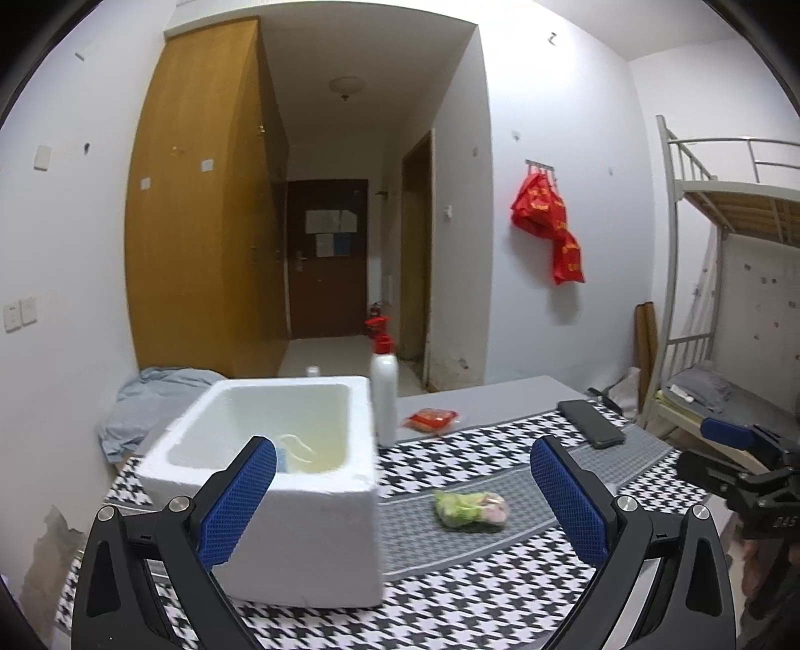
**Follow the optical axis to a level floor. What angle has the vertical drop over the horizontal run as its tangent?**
~13°

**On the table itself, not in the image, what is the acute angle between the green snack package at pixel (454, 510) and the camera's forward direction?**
~79°

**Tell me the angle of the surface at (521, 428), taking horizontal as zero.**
~0°

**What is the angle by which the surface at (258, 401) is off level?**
~83°

